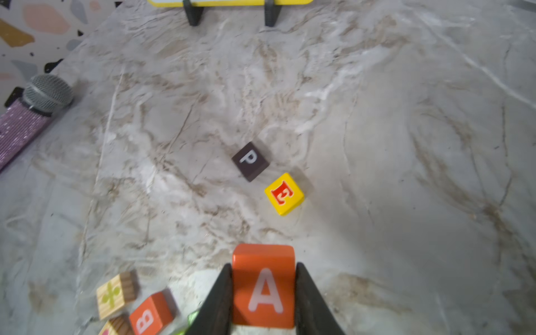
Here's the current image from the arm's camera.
Query: Robot, how far are your fingertips from the block at column 263, row 289?
Result: 11 mm
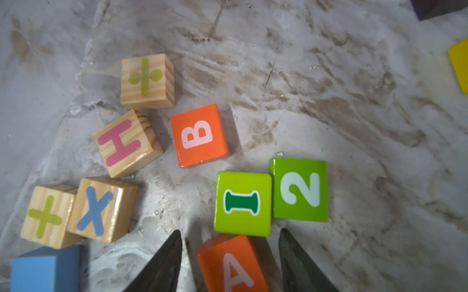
Query: Robot, how far are your fingertips from the block at column 233, row 265?
Result: 13 mm
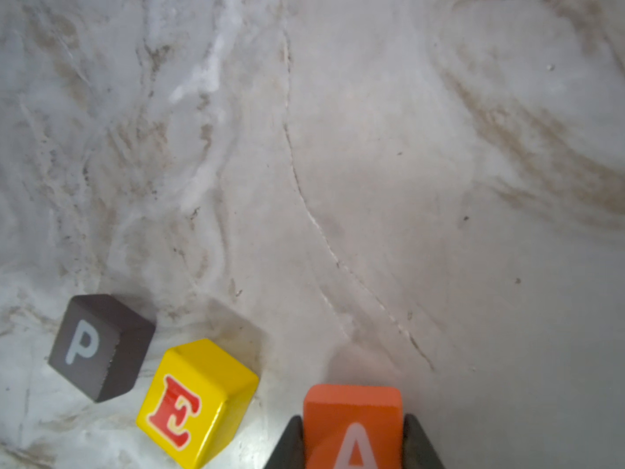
Query: Robot, how far are your fingertips from the block at column 353, row 450?
Result: 11 mm
